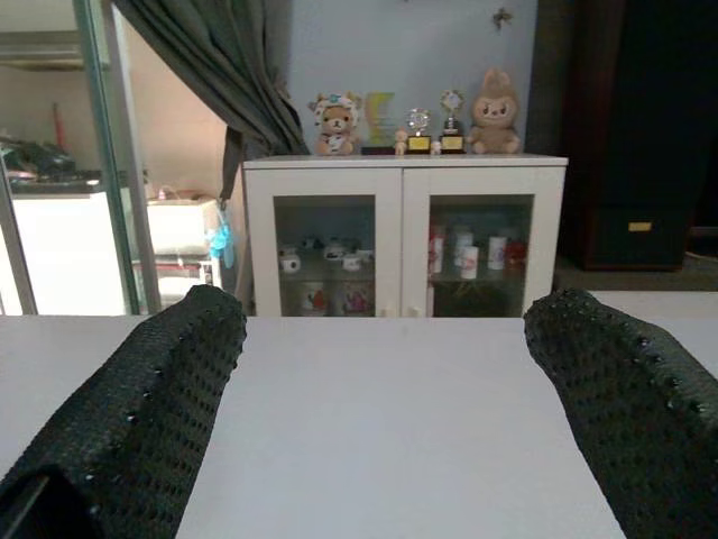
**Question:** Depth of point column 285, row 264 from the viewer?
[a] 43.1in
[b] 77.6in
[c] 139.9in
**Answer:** [a] 43.1in

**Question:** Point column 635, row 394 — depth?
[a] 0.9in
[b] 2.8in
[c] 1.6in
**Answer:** [b] 2.8in

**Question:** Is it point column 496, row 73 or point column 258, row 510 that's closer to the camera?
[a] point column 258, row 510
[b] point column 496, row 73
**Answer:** [a] point column 258, row 510

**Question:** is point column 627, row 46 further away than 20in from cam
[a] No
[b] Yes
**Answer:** [b] Yes

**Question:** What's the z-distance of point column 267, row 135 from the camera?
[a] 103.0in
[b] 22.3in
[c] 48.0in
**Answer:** [c] 48.0in

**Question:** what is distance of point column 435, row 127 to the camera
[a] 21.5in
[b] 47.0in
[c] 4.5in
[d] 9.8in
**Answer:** [b] 47.0in

